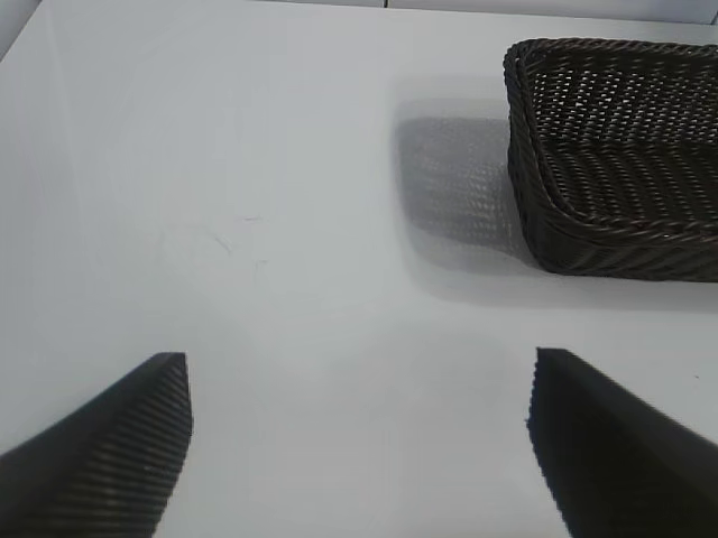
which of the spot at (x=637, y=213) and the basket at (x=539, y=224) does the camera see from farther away The spot at (x=637, y=213)
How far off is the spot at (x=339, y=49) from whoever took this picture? 58 centimeters
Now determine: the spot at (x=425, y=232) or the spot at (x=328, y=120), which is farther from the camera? The spot at (x=328, y=120)
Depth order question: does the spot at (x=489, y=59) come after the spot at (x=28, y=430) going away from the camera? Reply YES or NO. YES
